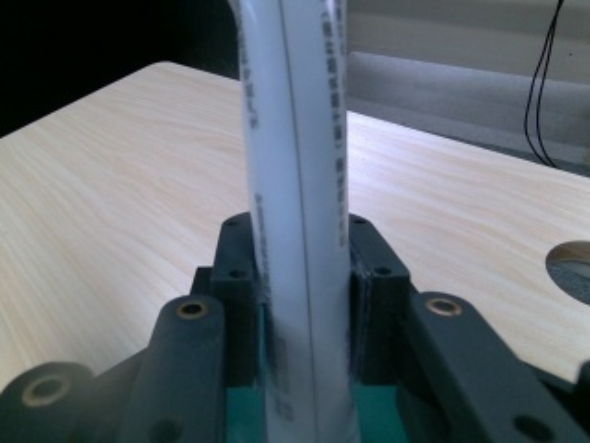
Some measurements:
Input: Tell me the distance from the viewpoint to the tube at x=301, y=185. [cm] Return JSON.
Output: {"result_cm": 7.2}
Input: Could you estimate how far the spot at pixel x=493, y=32 is from the camera, in cm? Return JSON.
Output: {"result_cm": 119.6}
Input: Looking at this photo, what's the depth of the spot at pixel x=161, y=67, in cm? Return JSON.
Output: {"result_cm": 55.0}
Input: How far off is the spot at pixel x=0, y=170 from whoever took this picture, in cm? Return JSON.
Output: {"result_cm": 39.8}
Input: Which lies at a shorter distance from the camera: the spot at pixel x=179, y=150 or the spot at pixel x=299, y=98? Return JSON.
Output: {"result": "spot at pixel x=299, y=98"}
